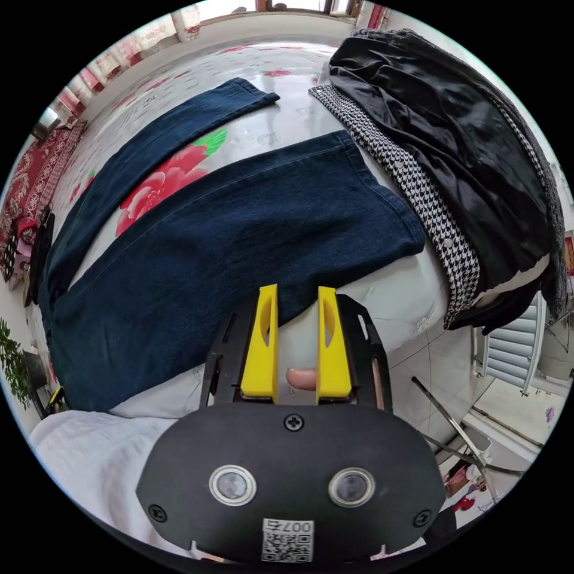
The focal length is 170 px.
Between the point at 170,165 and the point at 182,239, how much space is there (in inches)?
8.22

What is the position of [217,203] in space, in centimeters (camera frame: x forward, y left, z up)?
(21.1, 10.4, 13.1)

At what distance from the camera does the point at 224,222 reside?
20.5 centimetres

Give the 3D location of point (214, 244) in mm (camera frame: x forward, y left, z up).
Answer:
(203, 99, 65)

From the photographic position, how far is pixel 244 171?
0.685 ft

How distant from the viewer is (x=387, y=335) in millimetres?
225

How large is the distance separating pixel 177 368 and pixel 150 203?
11.92 inches

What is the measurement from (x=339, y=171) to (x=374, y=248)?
0.138 metres

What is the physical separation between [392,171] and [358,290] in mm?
226

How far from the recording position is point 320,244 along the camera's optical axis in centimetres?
21.3

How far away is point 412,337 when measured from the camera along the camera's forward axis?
9.31 inches

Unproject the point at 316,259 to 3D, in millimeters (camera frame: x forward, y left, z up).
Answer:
(210, -35, 44)

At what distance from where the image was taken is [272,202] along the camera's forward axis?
0.212 metres

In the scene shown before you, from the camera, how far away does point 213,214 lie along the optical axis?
8.26 inches

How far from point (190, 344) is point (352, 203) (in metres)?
0.308

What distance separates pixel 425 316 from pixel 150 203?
1.796 ft

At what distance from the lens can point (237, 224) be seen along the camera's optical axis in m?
0.199

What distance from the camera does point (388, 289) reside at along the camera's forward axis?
8.95 inches
